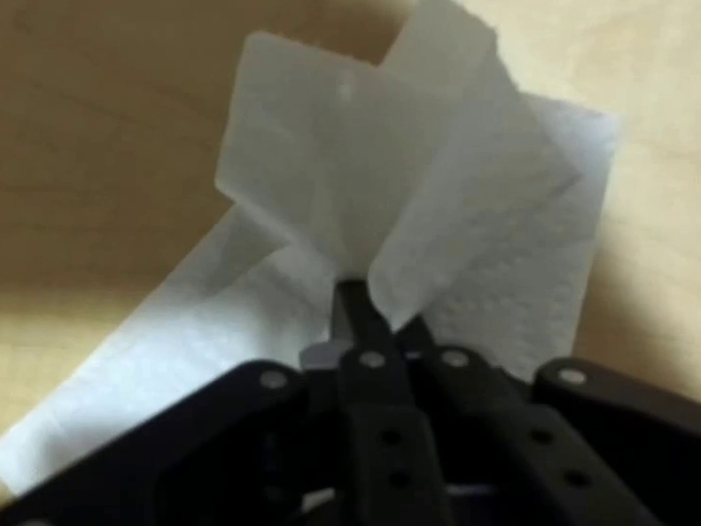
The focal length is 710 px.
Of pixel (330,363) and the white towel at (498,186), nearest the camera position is pixel (330,363).
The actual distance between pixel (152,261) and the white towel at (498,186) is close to 87 mm.
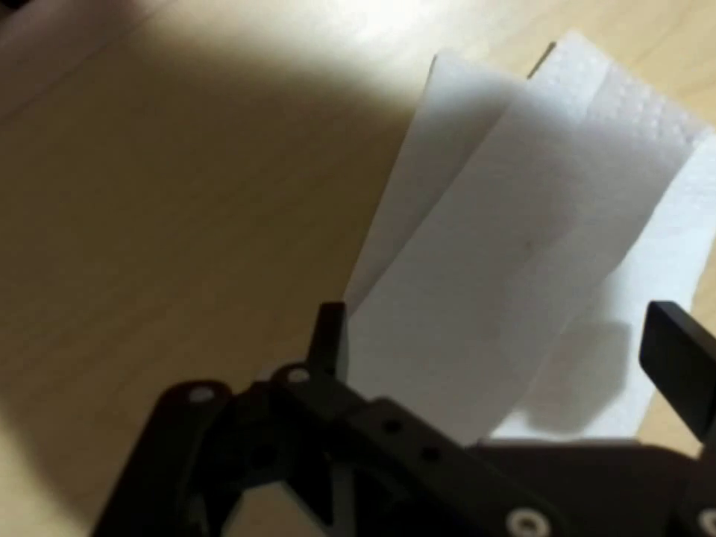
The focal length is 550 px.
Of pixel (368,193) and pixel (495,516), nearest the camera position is pixel (495,516).
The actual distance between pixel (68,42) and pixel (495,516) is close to 179 mm.
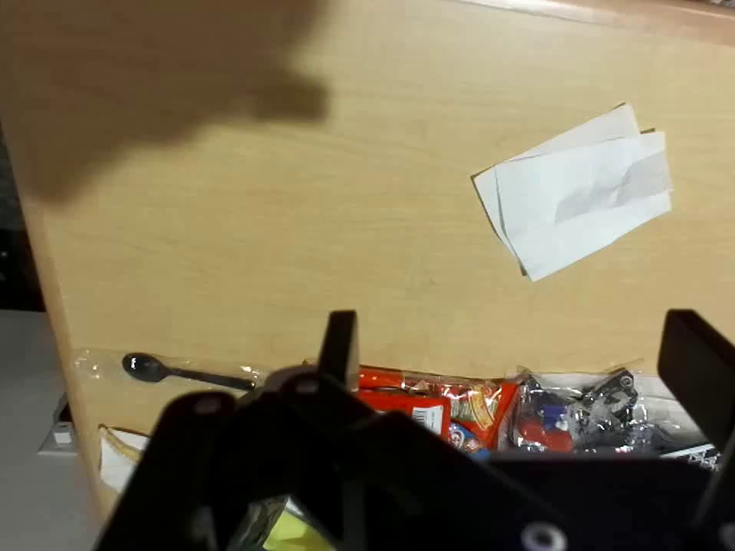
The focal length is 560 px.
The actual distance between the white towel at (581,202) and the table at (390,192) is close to 181 mm.
